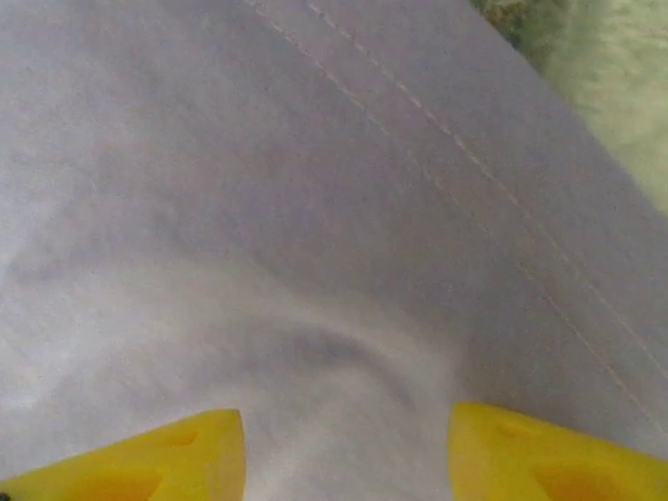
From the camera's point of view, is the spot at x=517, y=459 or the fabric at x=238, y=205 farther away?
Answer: the fabric at x=238, y=205
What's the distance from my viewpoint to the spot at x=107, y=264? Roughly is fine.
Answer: 11 centimetres
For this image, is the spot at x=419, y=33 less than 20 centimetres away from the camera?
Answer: yes
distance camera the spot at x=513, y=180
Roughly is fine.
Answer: 9 centimetres
